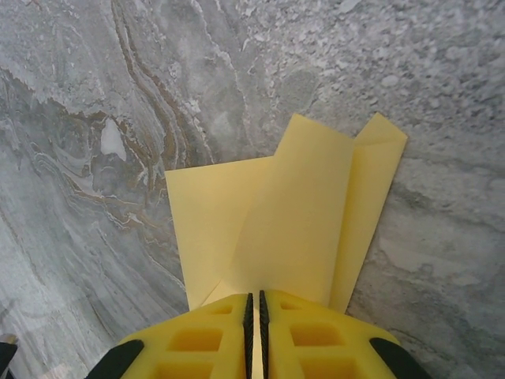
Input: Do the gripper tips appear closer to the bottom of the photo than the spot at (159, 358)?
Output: no
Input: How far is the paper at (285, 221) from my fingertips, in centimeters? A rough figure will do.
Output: 3
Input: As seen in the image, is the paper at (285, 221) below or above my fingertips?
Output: above
